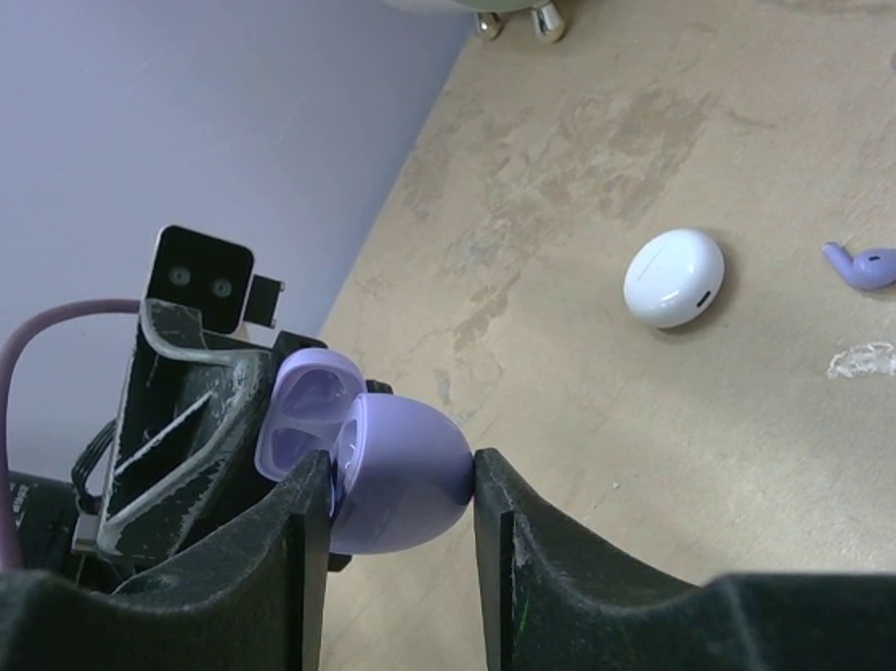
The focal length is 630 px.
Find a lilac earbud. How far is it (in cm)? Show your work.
Pixel: (864, 265)
Endpoints: (861, 291), (866, 251)
Apparent size = sqrt((866 - 861)**2 + (291 - 251)**2) = 40 px
Real size ~ 1.5 cm
Depth = focal length * real size / apparent size = 630 * 1.5 / 40 = 23.6 cm
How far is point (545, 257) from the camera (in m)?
0.420
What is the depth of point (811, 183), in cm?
27.6
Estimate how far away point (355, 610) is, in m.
0.464
